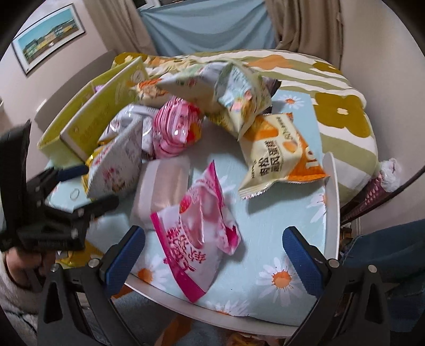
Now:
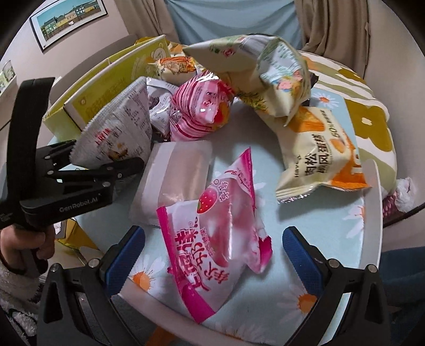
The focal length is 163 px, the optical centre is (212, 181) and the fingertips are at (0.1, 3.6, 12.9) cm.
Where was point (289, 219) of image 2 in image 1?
[257, 212]
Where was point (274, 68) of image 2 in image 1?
[229, 90]
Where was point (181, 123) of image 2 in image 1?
[162, 143]
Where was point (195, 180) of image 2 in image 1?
[178, 189]
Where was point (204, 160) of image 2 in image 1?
[183, 173]
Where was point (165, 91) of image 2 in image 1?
[147, 115]
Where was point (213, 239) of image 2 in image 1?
[191, 230]
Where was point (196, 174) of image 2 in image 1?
[178, 185]
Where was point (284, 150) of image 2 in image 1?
[245, 156]
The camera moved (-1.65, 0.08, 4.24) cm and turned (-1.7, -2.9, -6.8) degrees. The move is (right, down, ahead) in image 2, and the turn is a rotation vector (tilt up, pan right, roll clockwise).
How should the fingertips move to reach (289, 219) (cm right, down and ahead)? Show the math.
Same point in image 1: (257, 212)
Lens distortion: too large to triangulate
Estimated depth ~ 14.2 cm
Right of the camera ~ 7.5 cm
Down from the camera ~ 3.7 cm
From the fingertips = (right, down, depth) - fingertips = (7.5, 3.7, 14.2) - (0.1, 3.6, 12.9) = (7.4, 0.1, 1.3) cm
If I closed now, would that point be between the fingertips? no
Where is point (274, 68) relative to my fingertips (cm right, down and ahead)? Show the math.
Same point in image 1: (229, 90)
Lens distortion: too large to triangulate
Estimated depth ~ 11.0 cm
Right of the camera ~ 5.4 cm
Down from the camera ~ -9.9 cm
From the fingertips = (right, down, depth) - fingertips = (5.4, -9.9, 11.0) - (0.1, 3.6, 12.9) = (5.3, -13.5, -1.9) cm
If I closed now, would that point be between the fingertips? no
